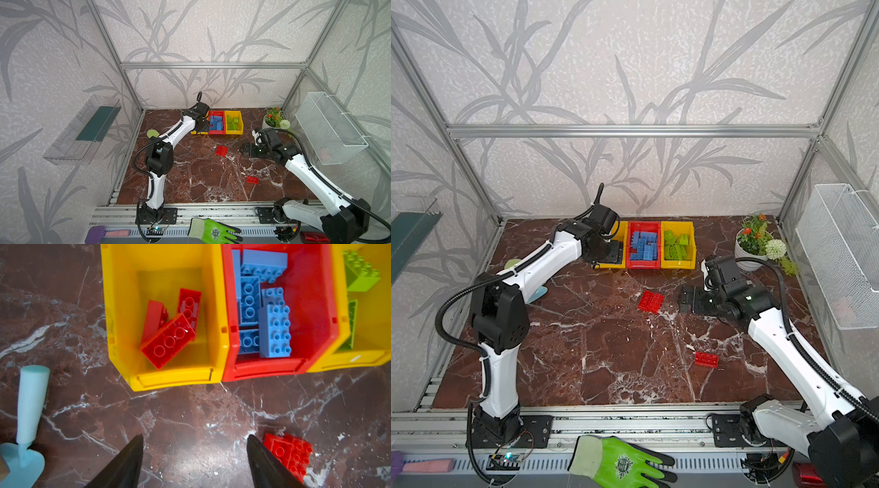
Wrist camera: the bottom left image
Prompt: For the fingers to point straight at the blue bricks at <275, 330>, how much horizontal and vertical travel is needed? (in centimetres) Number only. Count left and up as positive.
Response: (-10.5, +4.5)

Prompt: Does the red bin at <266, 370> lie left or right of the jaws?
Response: right

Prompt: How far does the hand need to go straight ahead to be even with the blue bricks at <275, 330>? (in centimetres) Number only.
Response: 11.5

